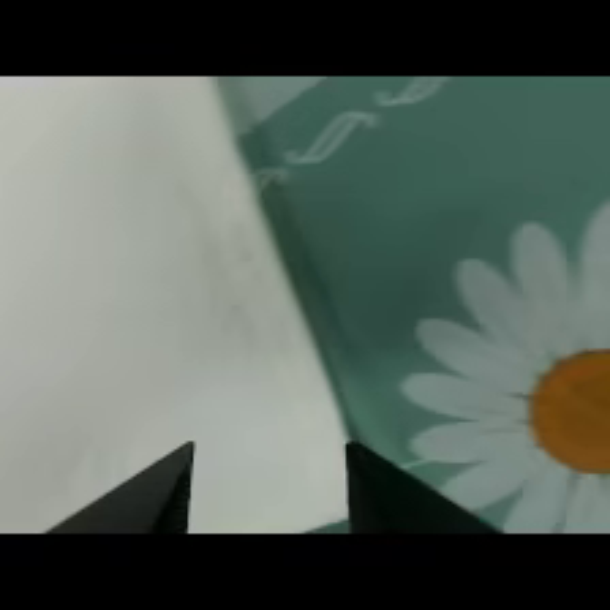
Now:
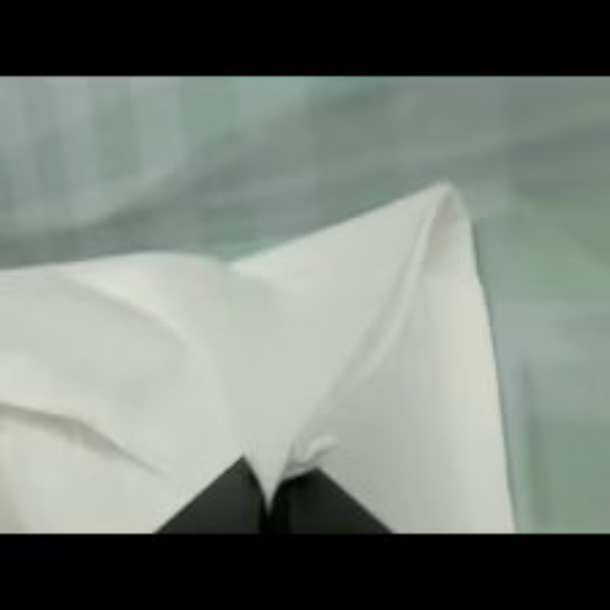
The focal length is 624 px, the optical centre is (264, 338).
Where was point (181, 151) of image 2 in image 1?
out of view
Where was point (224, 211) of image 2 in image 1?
out of view
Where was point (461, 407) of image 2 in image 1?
out of view
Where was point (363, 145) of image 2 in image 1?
out of view
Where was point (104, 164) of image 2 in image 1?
out of view
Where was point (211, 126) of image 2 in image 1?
out of view
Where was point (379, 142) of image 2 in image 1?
out of view
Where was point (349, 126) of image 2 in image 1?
out of view
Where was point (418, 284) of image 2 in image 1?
out of view
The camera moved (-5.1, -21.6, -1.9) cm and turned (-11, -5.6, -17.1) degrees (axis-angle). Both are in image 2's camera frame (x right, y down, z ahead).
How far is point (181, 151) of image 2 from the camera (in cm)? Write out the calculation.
Same point in image 1: out of view, so can't triangulate
Depth: about 31.2 cm
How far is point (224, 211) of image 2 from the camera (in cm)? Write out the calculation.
Same point in image 1: out of view, so can't triangulate
Depth: about 29.9 cm
